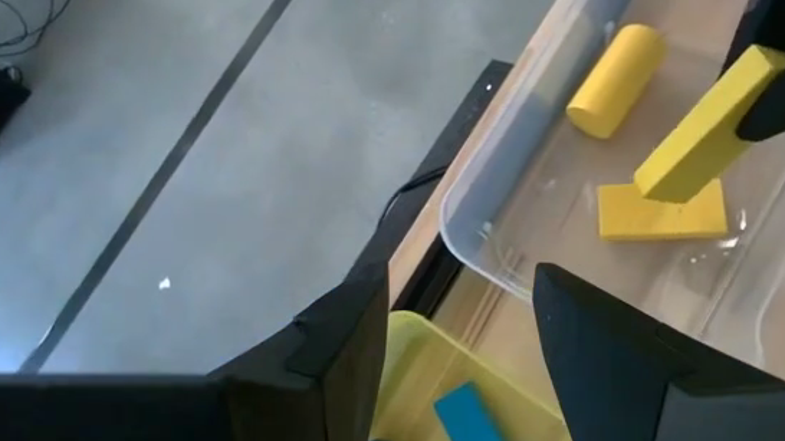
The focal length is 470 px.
> If a tool must reach the yellow cylinder at (x=614, y=78) from the side not facing the blue block at (x=466, y=417), is that left or right, from the camera's view?
Right.
> When the yellow cylinder at (x=614, y=78) is pulled away from the blue block at (x=466, y=417), which side of the yellow cylinder at (x=614, y=78) goes first, left or right?
Right.
